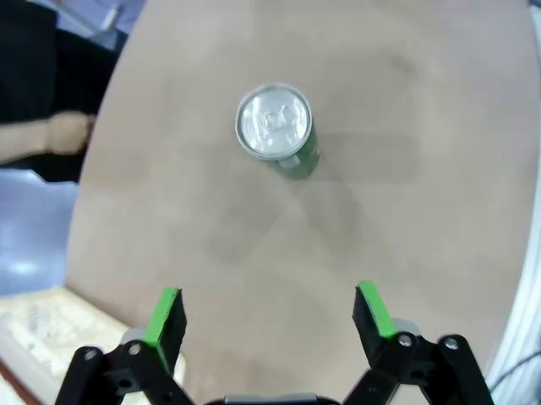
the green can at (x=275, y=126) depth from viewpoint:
19.9 centimetres
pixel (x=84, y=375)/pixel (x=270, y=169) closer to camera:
pixel (x=84, y=375)
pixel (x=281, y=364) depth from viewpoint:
31.6 centimetres
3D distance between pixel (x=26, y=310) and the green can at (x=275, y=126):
37.6 centimetres
